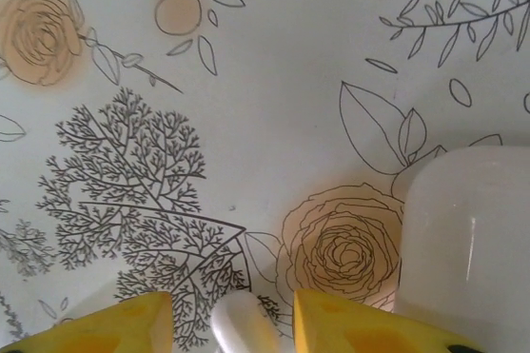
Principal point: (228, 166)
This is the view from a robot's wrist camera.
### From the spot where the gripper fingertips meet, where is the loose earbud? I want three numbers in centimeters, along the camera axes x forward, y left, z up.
(0.5, -0.3, -0.8)

